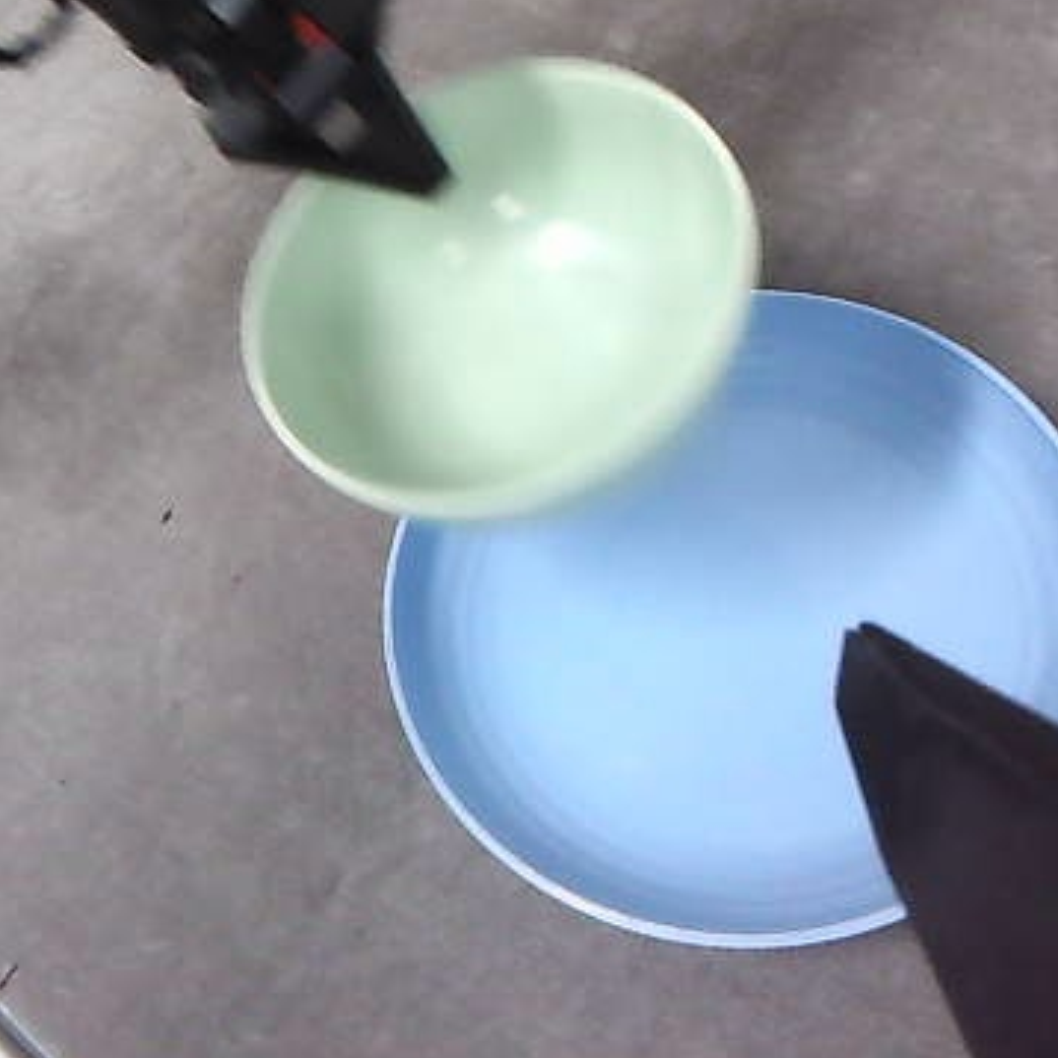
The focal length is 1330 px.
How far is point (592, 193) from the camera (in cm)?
38.3
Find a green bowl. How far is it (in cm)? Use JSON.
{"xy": [474, 353], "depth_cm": 39.6}
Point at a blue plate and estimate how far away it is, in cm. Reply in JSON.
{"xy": [616, 663], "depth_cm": 39.4}
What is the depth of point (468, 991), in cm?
36.2
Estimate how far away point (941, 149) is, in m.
0.47
